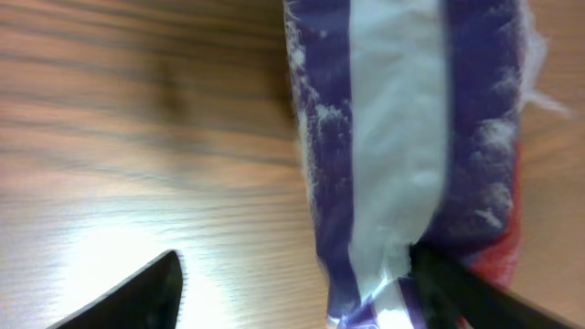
How far from pixel (241, 262) is pixel (235, 270), in centimetres? Leave out the unit.
0.6
Pixel (241, 262) and pixel (570, 60): which of them is farther from the lens?
pixel (570, 60)
how much further back is pixel (276, 154) compared to pixel (141, 305)
Give it in centimetres. Leave out the unit.
10.1
How far does the camera sit from pixel (101, 266), in centimetres? Leave out the unit.
15.0
the depth at pixel (235, 270), in centimetres? Leave out the unit.
17.4
At what distance from the camera does pixel (525, 183) appear, in centimetres? Leave out the unit.
25.0
Estimate the real-world distance between pixel (570, 60) and pixel (276, 154). Give it in centimetres. Leave out the unit.
26.2
